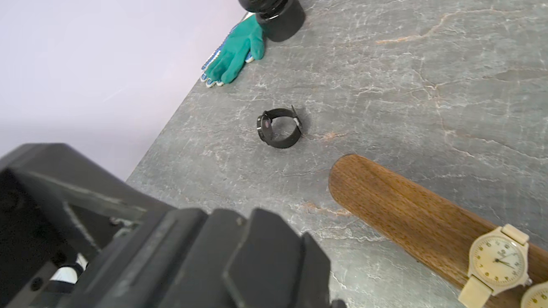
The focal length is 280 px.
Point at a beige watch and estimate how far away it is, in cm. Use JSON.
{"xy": [497, 259], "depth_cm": 18.0}
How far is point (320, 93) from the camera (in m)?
0.450
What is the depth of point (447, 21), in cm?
39.9
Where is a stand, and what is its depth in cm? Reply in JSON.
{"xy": [411, 216], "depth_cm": 22.3}
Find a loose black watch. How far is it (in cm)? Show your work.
Pixel: (278, 128)
Endpoints: (257, 131), (300, 125)
Size in pixels = √((300 − 257)² + (131 − 125)²) = 43 px
Real size ≈ 6.7 cm
Distance from the camera = focal length × real size ÷ size in pixels = 280 × 6.7 ÷ 43 = 43.6 cm
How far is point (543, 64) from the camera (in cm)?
31.3
